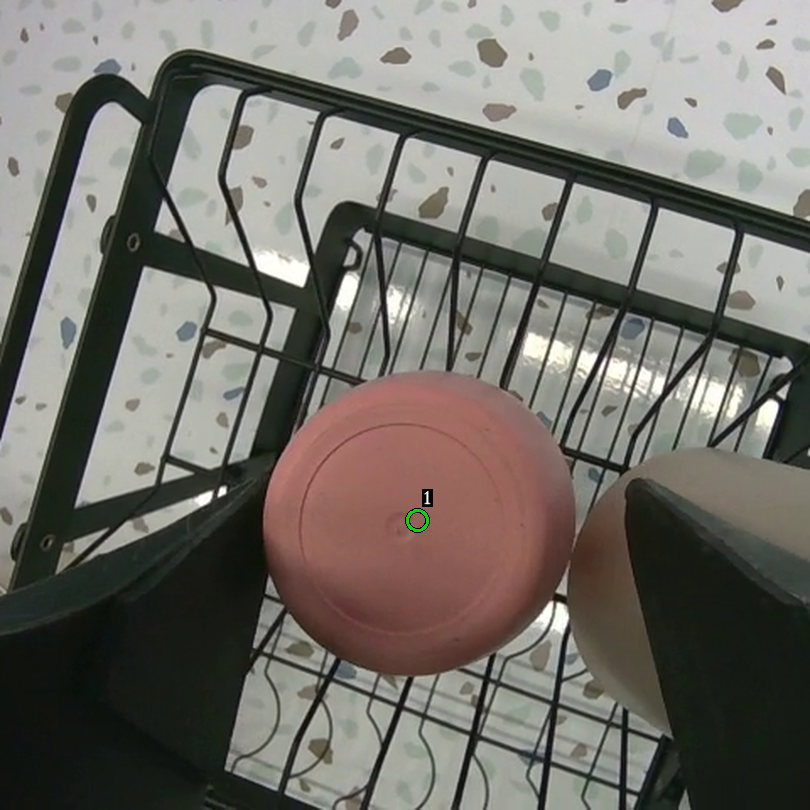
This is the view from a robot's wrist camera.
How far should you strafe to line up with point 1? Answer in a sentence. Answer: The side-to-side move that centers the gripper on point 1 is 5 millimetres left.
